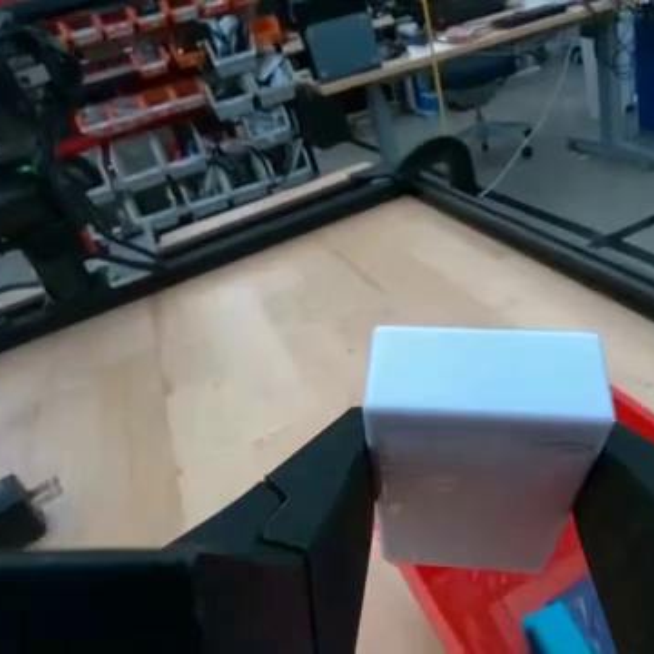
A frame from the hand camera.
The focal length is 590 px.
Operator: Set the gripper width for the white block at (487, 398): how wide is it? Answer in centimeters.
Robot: Close to 3.3 cm.
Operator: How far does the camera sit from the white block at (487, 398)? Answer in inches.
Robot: The depth is 3.2 in.
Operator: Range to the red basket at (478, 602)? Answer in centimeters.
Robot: Looks like 22.2 cm.
